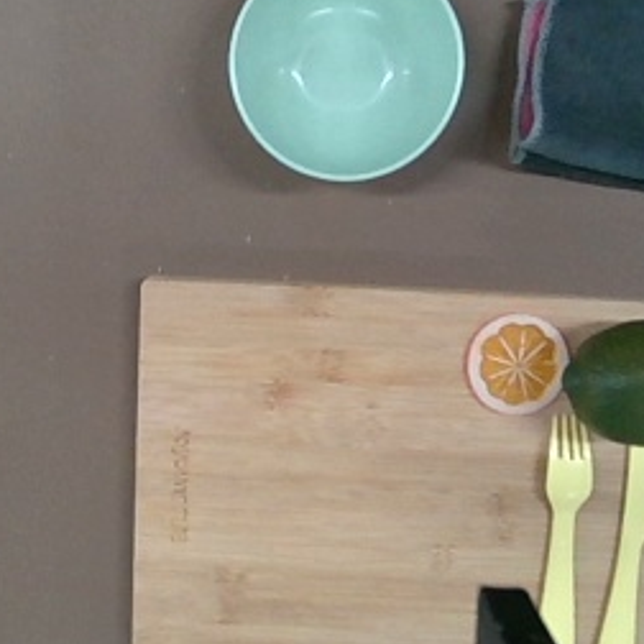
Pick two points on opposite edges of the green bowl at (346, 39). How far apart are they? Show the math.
Actual span ~ 12.2 cm
Opposite edges: (231, 62), (463, 62)
Apparent span = 463 - 231 = 232 px
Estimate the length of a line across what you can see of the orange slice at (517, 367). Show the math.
Actual span ~ 5.7 cm
Opposite edges: (517, 313), (517, 412)
Apparent span = 412 - 313 = 99 px
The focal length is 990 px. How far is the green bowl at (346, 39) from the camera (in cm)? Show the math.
Depth = focal length * actual span / apparent span = 990 * 12.2 / 232 = 52.1 cm
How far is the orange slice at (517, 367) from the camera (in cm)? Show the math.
Depth = focal length * actual span / apparent span = 990 * 5.7 / 99 = 57.0 cm
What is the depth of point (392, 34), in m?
0.539
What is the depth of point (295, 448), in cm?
57.2
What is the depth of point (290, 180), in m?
0.568
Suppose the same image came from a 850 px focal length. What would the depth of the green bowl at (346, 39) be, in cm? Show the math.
Depth = focal length * actual span / apparent span = 850 * 12.2 / 232 = 44.7 cm
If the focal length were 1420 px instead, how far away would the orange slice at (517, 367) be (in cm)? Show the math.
Depth = focal length * actual span / apparent span = 1420 * 5.7 / 99 = 81.8 cm
